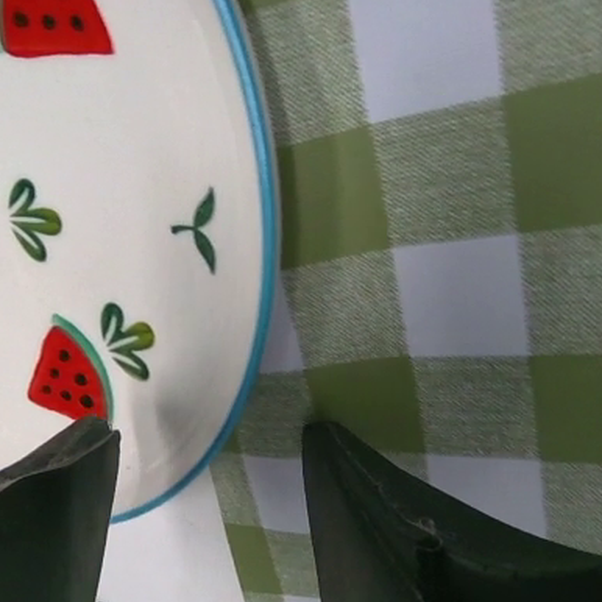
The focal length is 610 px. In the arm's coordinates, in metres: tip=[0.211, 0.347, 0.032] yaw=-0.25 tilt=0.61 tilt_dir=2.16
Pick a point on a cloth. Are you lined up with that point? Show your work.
Cloth: at (496, 306)
Spot straight below the gripper: (211, 425)
Offset right in the picture ~ 0.056 m
Offset up in the picture ~ 0.038 m
Picture right, in the arm's axes = (cos(yaw), sin(yaw)) = (cos(-0.25), sin(-0.25)) = (0.969, -0.247)
Picture up, in the arm's axes = (-sin(yaw), cos(yaw)) = (0.247, 0.969)
Move = offset right * picture right + offset up * picture up = 0.056 * (0.969, -0.247) + 0.038 * (0.247, 0.969) = (0.064, 0.023) m
Goal = tip + move = (0.211, 0.347) + (0.064, 0.023) = (0.275, 0.370) m
Distance to move = sqrt(0.064**2 + 0.023**2) = 0.068 m
Lined up (within 0.02 m)? 0.068 >= 0.02, so no
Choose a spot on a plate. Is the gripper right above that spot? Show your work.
Plate: at (0, 212)
Spot straight below the gripper: (211, 425)
Offset right in the picture ~ -0.070 m
Offset up in the picture ~ 0.042 m
Picture right, in the arm's axes = (cos(yaw), sin(yaw)) = (cos(-0.25), sin(-0.25)) = (0.969, -0.247)
Picture up, in the arm's axes = (-sin(yaw), cos(yaw)) = (0.247, 0.969)
Move = offset right * picture right + offset up * picture up = -0.070 * (0.969, -0.247) + 0.042 * (0.247, 0.969) = (-0.057, 0.058) m
Goal = tip + move = (0.211, 0.347) + (-0.057, 0.058) = (0.154, 0.405) m
Distance to move = sqrt((-0.057)**2 + 0.058**2) = 0.081 m
Lined up (within 0.02 m)? 0.081 >= 0.02, so no
